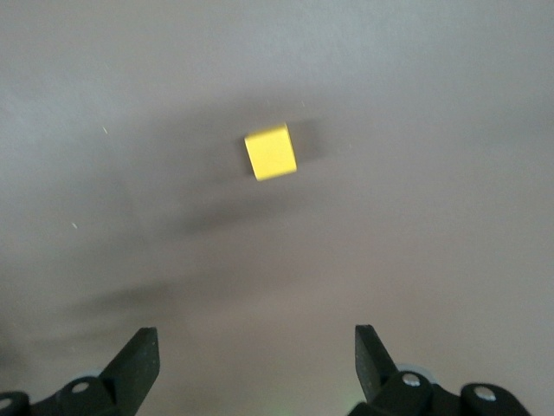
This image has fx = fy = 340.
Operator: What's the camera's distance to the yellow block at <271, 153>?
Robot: 389 mm
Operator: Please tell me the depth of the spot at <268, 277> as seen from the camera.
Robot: 504 mm
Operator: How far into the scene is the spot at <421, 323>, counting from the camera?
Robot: 529 mm
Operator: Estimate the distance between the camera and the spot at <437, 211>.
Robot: 458 mm
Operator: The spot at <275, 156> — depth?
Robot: 390 mm
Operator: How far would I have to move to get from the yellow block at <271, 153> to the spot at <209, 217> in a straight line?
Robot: 141 mm
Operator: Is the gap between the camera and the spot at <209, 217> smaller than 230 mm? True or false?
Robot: false
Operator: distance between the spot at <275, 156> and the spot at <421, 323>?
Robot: 363 mm
